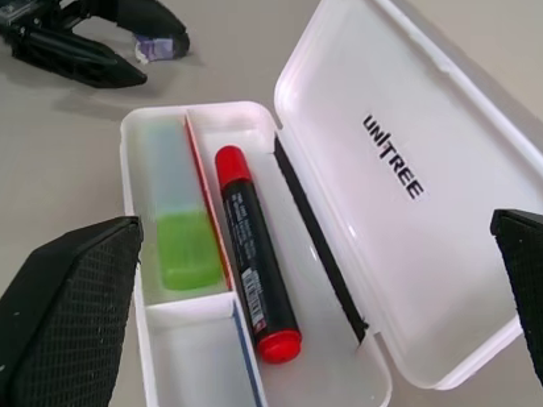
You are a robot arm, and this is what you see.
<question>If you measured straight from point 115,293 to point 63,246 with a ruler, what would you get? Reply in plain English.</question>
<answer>approx 13 millimetres</answer>
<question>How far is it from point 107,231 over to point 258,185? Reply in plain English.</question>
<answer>That's roughly 186 millimetres.</answer>
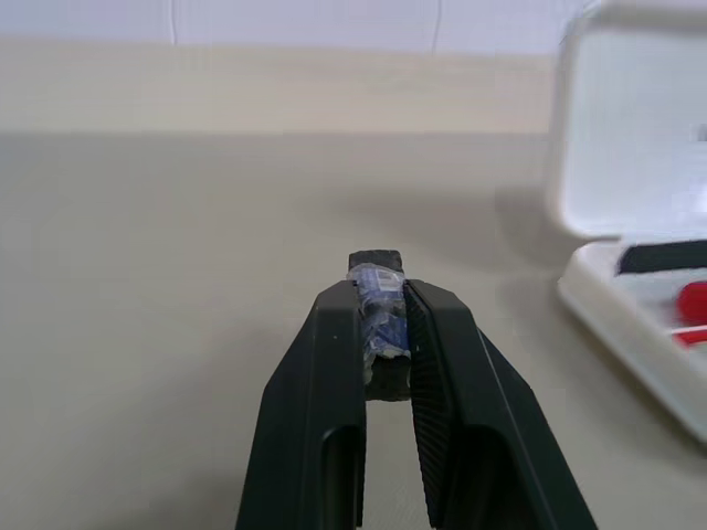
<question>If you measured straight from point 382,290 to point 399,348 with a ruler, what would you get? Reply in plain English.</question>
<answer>approx 16 millimetres</answer>
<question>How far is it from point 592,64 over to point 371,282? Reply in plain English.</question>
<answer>That's roughly 162 millimetres.</answer>
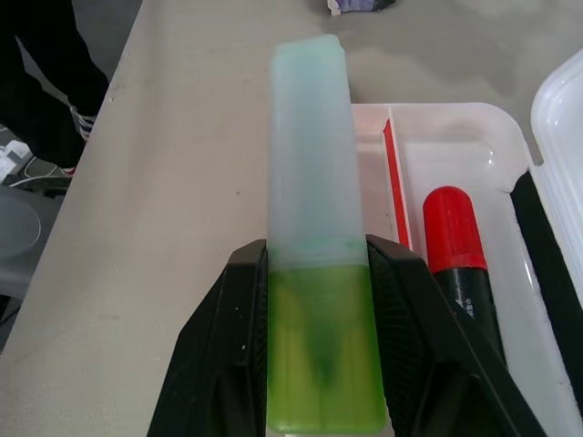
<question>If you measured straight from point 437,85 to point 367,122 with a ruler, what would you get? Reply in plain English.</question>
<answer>approx 54 millimetres</answer>
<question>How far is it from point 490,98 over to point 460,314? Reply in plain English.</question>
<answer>That's roughly 134 millimetres.</answer>
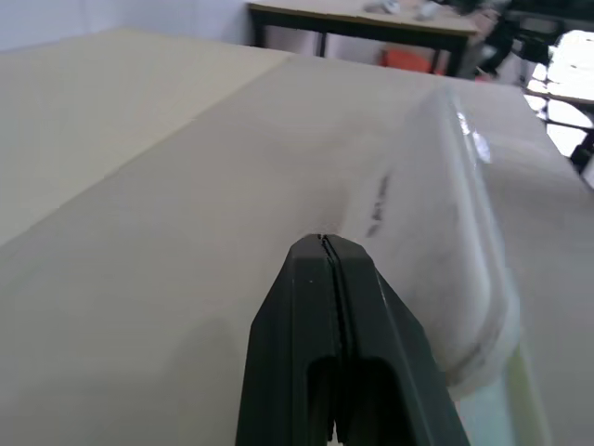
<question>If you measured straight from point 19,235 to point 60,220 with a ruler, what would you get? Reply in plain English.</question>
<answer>approx 22 millimetres</answer>
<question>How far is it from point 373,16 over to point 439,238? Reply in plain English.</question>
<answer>That's roughly 1170 millimetres.</answer>
